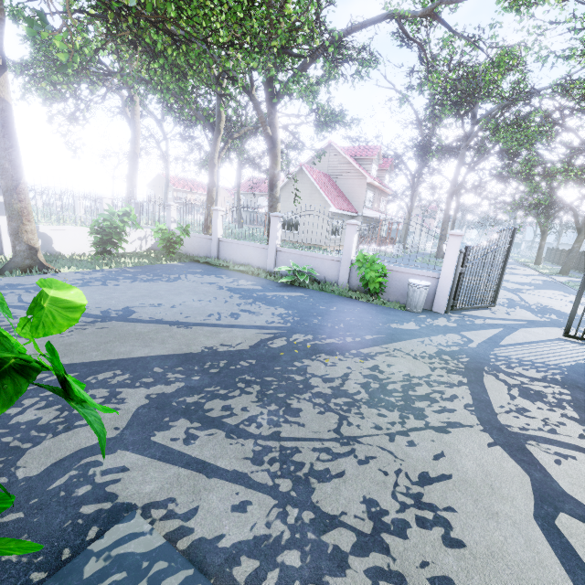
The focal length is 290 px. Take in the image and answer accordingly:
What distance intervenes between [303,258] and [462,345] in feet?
21.6

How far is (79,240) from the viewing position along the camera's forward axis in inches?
470

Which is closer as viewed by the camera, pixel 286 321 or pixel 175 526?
pixel 175 526

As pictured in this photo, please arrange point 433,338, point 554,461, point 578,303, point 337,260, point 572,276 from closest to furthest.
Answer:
1. point 554,461
2. point 433,338
3. point 578,303
4. point 337,260
5. point 572,276

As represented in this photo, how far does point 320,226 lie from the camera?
23812 mm

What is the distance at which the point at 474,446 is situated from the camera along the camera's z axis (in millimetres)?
3523

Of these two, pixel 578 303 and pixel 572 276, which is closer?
pixel 578 303

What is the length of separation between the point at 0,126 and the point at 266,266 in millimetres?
8920

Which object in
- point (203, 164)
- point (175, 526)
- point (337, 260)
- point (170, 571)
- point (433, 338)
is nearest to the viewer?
point (170, 571)

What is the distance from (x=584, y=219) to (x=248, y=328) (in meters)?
32.9

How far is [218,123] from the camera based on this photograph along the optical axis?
1548 centimetres

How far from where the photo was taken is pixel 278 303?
28.1ft

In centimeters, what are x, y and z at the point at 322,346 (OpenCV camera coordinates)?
(60, 109, 588)

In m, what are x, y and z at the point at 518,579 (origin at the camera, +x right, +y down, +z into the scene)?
(1.69, 2.14, 2.18)

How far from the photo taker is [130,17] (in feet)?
25.0

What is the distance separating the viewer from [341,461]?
3.09m

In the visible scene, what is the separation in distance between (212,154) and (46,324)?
55.2 ft

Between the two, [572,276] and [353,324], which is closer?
[353,324]

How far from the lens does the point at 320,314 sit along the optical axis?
7.89 m

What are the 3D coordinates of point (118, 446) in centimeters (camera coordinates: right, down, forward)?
(-177, 157, 298)

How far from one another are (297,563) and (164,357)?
354 cm

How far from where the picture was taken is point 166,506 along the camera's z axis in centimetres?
243

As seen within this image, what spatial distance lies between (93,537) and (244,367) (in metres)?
2.75
